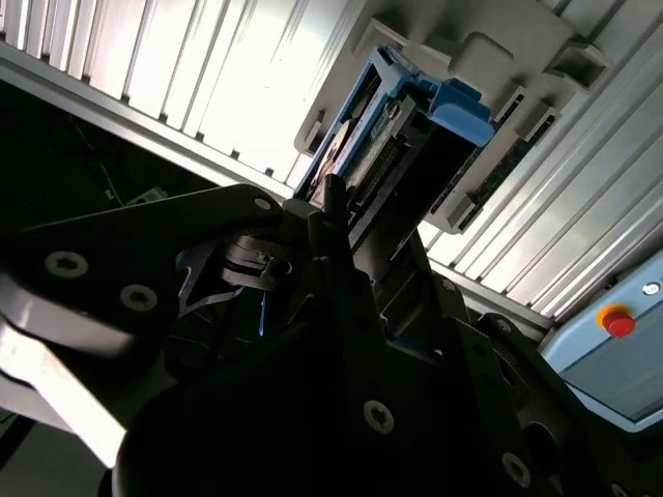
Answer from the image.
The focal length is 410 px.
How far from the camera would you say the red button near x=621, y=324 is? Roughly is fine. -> 0.46 m.
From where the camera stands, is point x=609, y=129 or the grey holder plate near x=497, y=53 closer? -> The grey holder plate near x=497, y=53.
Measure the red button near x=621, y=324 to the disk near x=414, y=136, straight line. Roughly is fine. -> 0.46 m.
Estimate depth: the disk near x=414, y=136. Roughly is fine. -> 0.13 m.
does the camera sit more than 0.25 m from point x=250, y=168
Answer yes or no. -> Yes.
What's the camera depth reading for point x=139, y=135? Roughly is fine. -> 0.42 m.
